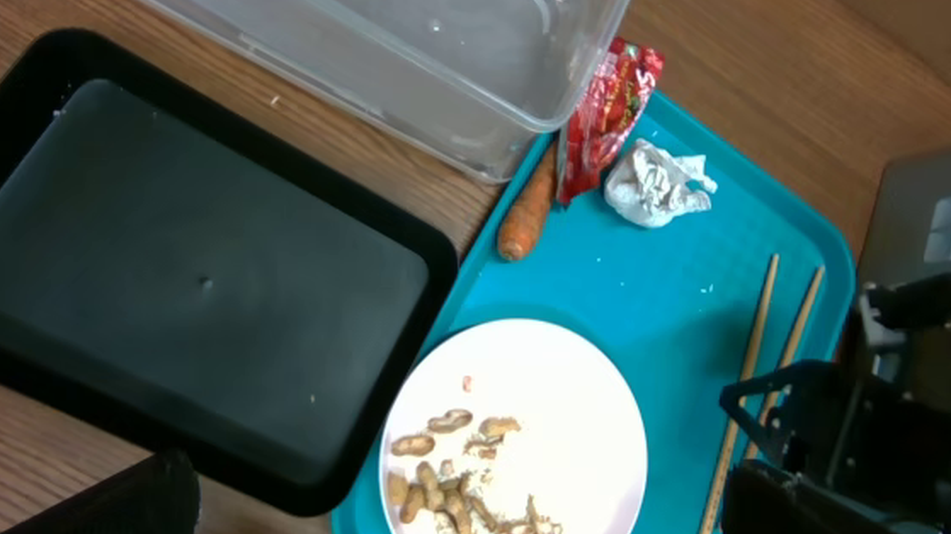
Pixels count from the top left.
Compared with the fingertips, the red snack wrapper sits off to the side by 10.3 cm right.
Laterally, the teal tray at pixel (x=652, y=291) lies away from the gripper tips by 14.7 cm right.
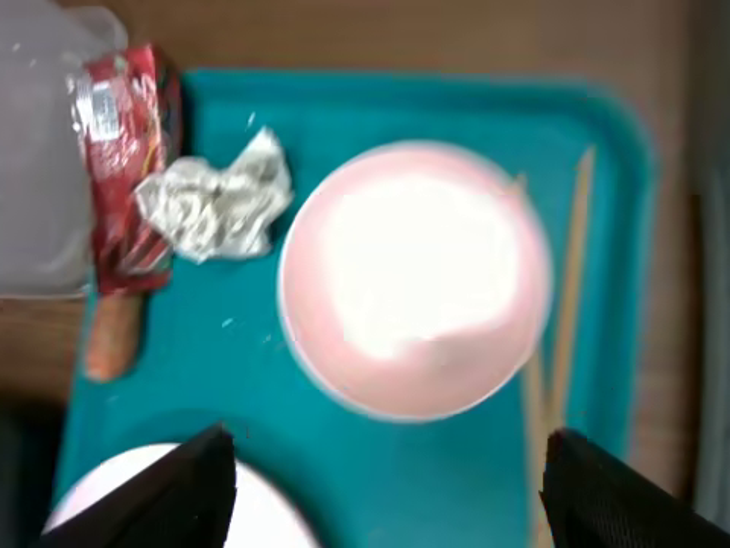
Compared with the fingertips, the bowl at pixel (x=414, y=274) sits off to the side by 1.3 cm right.
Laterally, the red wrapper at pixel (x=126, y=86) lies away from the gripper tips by 14.5 cm left.
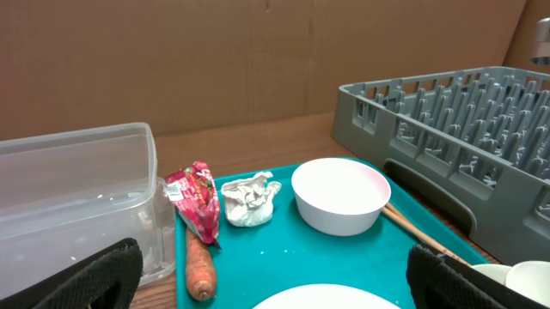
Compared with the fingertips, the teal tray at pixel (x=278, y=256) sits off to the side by 0.3 cm right.
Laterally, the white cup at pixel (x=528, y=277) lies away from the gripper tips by 17.4 cm right.
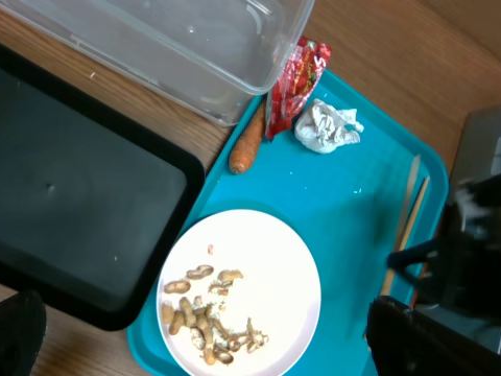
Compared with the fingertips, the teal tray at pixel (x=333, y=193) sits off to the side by 16.0 cm right.
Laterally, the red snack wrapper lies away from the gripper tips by 10.6 cm right.
